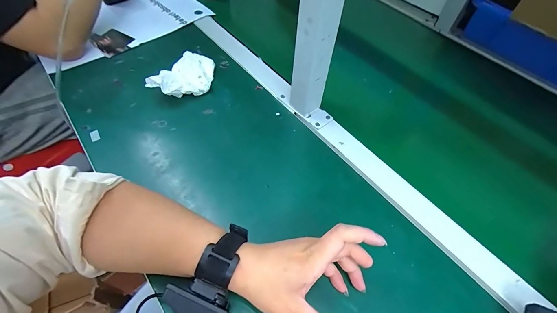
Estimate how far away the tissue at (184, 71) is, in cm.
47.2
